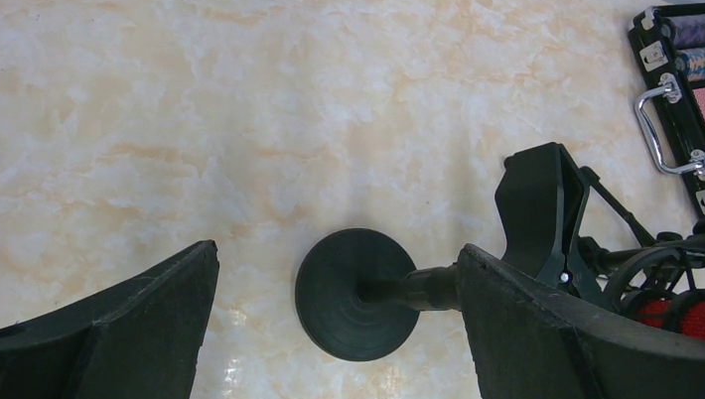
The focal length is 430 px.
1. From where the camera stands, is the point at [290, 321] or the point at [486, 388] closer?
The point at [486, 388], by the look of it.
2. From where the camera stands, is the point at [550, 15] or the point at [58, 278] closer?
The point at [58, 278], by the look of it.
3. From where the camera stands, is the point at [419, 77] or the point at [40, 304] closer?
The point at [40, 304], by the look of it.
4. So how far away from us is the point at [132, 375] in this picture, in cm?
Approximately 8.7 centimetres.
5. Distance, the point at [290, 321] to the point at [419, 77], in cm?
About 26.9 centimetres apart.
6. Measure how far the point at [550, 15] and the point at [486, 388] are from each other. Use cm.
Around 52.6 centimetres.
